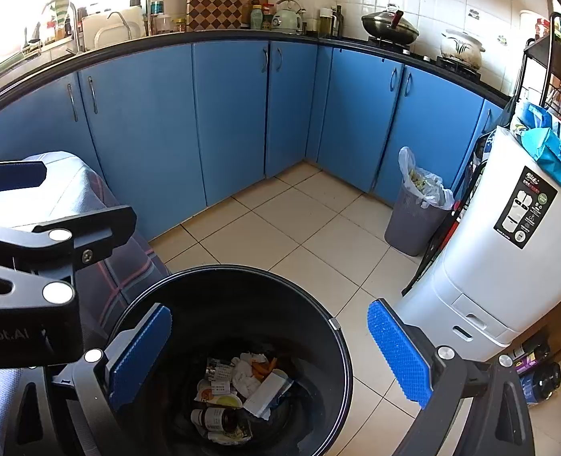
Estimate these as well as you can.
The spot at 70,199 has a depth from the camera of 20 cm.
The picture puts the spot at 287,228 at a depth of 108 cm.
The camera depth at the spot at 237,358 is 36 cm.
Measured point to point, the spot at 424,310 and the spot at 237,358 are 47 cm apart.
In the comparison between the spot at 380,139 and the spot at 373,204, the closer to the camera is the spot at 380,139.
From the lens, the spot at 424,310 is about 53 cm away.
From the lens, the spot at 142,190 is about 77 cm away.
